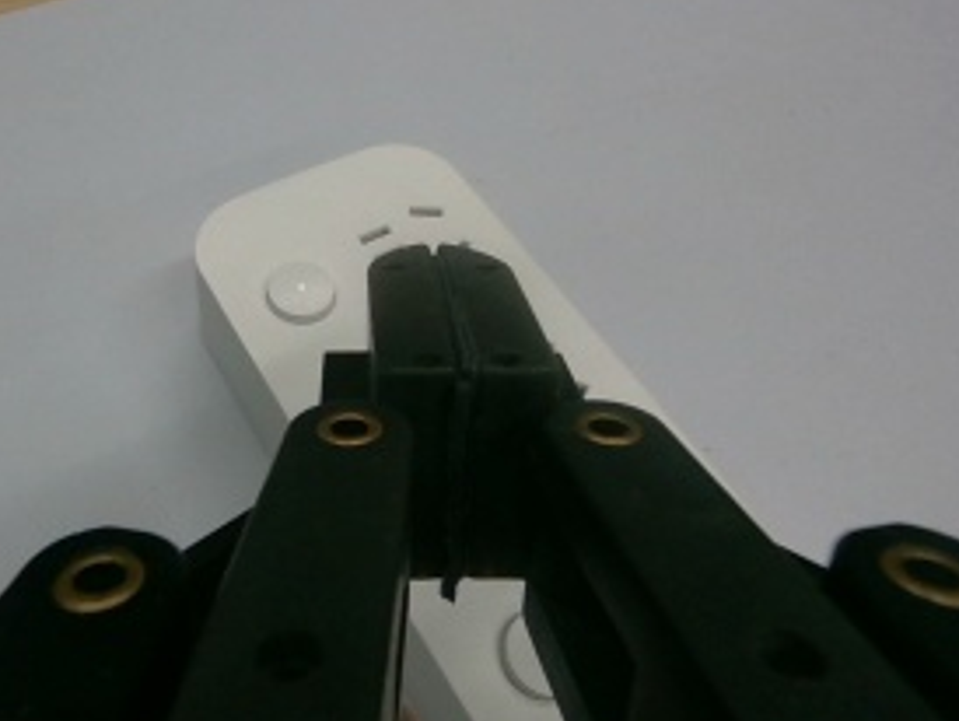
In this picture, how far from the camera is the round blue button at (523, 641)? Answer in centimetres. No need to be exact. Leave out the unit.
Round blue button not found.

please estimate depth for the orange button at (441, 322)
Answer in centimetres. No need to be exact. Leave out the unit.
Not in view.

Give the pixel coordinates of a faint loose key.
Not in frame.

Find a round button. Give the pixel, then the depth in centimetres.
(302, 292), 16 cm

